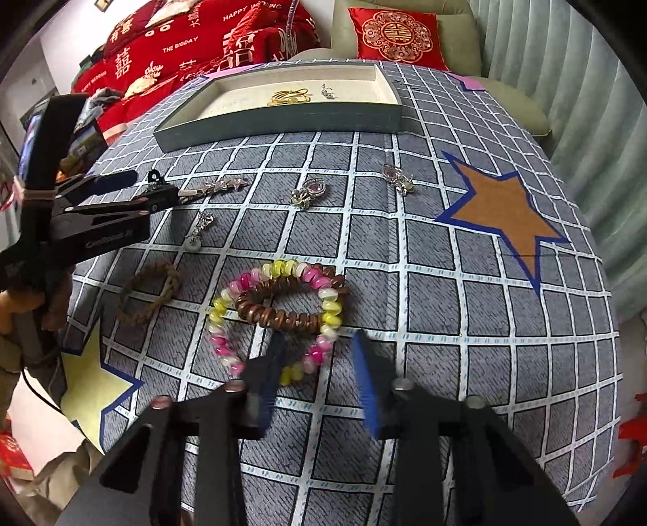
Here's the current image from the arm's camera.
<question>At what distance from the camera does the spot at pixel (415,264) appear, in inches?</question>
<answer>5.8 inches</answer>
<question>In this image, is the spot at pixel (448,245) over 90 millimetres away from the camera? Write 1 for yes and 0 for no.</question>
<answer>1</answer>
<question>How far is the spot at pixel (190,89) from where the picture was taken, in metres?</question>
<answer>0.410 metres</answer>
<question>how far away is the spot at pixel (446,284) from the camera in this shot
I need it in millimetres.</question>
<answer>140 millimetres</answer>
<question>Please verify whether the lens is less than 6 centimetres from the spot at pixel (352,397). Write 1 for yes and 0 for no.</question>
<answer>0</answer>
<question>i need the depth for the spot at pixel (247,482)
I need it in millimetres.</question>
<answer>95 millimetres</answer>
